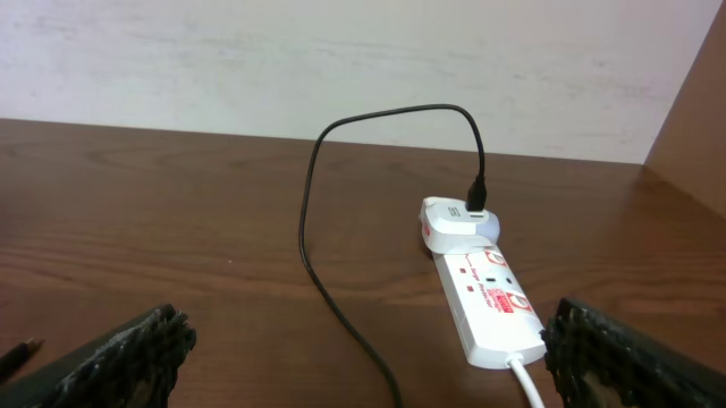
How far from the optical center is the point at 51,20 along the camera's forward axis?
51.6 centimetres

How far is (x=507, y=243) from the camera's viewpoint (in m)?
0.41

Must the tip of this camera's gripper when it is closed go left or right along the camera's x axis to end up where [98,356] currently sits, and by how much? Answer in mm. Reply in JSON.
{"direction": "left", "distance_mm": 51}

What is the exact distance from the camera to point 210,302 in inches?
12.11

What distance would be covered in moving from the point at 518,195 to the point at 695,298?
0.21m

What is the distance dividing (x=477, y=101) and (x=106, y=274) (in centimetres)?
54.7

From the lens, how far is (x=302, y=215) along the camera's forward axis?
0.41 m

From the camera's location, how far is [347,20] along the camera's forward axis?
0.53 m

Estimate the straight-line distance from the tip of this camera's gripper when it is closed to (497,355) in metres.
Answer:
0.21

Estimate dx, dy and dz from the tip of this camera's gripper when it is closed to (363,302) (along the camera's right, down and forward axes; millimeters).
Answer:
(4, 52, 226)

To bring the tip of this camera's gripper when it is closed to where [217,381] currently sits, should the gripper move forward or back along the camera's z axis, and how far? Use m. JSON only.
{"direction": "forward", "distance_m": 0.155}

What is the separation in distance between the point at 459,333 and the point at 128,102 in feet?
1.93

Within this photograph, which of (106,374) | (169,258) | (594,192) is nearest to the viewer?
(106,374)

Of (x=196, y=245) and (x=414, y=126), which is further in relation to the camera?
(x=414, y=126)

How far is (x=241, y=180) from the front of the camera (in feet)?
1.58

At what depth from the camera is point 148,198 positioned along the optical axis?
43.1 centimetres

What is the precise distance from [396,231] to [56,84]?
567 millimetres

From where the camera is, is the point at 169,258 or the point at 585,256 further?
the point at 585,256

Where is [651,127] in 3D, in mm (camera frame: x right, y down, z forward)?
(504, -129, 630)

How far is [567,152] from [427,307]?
0.49m

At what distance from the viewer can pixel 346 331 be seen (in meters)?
0.29

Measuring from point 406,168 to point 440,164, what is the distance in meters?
0.06

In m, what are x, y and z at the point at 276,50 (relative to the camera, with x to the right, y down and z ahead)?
(-0.124, -0.225, 0.545)

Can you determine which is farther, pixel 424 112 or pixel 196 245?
pixel 424 112

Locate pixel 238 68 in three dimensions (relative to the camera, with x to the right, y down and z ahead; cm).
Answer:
(-18.3, -20.2, 55.6)

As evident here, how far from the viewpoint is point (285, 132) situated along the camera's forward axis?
0.61m

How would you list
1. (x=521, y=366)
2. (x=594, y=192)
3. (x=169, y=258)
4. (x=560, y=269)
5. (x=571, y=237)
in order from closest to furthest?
(x=521, y=366)
(x=169, y=258)
(x=560, y=269)
(x=571, y=237)
(x=594, y=192)
